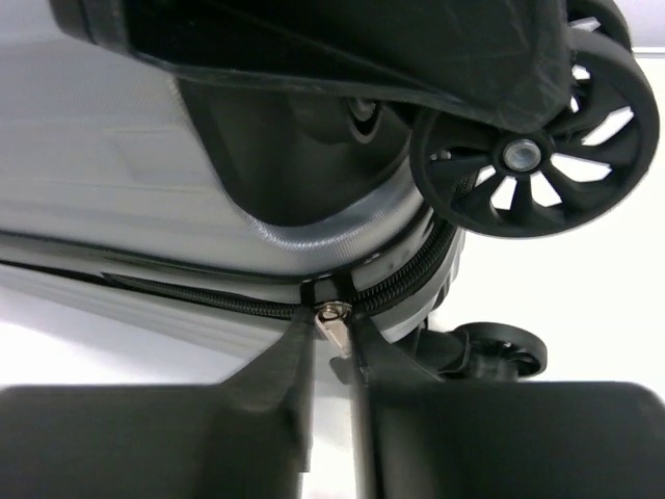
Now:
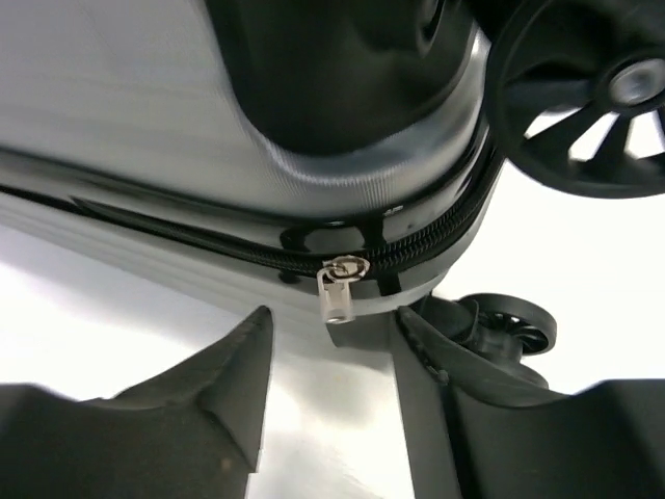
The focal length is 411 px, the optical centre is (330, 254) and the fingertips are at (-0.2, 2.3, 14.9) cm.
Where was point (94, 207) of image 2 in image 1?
[121, 279]
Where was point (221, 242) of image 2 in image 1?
[229, 300]
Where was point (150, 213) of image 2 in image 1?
[168, 281]
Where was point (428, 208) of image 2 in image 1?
[401, 253]
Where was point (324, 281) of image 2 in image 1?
[320, 322]
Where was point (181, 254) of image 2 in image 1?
[195, 312]
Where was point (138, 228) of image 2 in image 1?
[158, 293]
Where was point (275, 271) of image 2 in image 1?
[276, 321]
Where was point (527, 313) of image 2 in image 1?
[517, 338]
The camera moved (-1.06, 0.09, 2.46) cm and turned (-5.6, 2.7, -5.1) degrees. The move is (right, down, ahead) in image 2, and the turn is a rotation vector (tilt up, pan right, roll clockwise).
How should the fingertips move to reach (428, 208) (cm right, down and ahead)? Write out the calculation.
In image 1: (401, 253)
Lens distortion: small
With the camera's turn undone = (401, 253) rotated by (5.6, -2.7, 5.1) degrees = (383, 218)
Shift in x = 383 - 428 = -45 px
Pixels from centre = 383 - 330 = 53 px
Depth = (focal length * move right - pixels from centre * move ahead) / shift = (411 * (-1.06) - 53 * 2.46) / (-45) = (-435.66 - 130.38) / (-45) = -566.04 / (-45) = 12.6 cm
Right of the camera = (x - centre x) * depth / focal length = (428 - 330) * 12.6 / 411 = 3.0 cm
Down from the camera = (y - centre y) * depth / focal length = (208 - 254) * 12.6 / 411 = -1.4 cm
Offset = (right, down, depth) - fingertips = (3.0, -1.4, 12.6) - (-0.2, 2.3, 14.9) = (3.2, -3.7, -2.3) cm
Between the fingers? no
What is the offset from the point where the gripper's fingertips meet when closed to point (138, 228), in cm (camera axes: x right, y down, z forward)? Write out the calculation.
In image 1: (158, 293)
Lens distortion: small
With the camera's turn undone = (158, 293) rotated by (5.6, -2.7, 5.1) degrees = (134, 237)
Shift in y = 237 - 228 = 9 px, too small to triangulate
Estimated depth ~ 18.6 cm
Right of the camera = (x - centre x) * depth / focal length = (138 - 330) * 18.6 / 411 = -8.7 cm
Down from the camera = (y - centre y) * depth / focal length = (228 - 254) * 18.6 / 411 = -1.2 cm
Offset = (right, down, depth) - fingertips = (-8.7, -1.2, 18.6) - (-0.2, 2.3, 14.9) = (-8.5, -3.5, 3.7) cm
Between the fingers? no
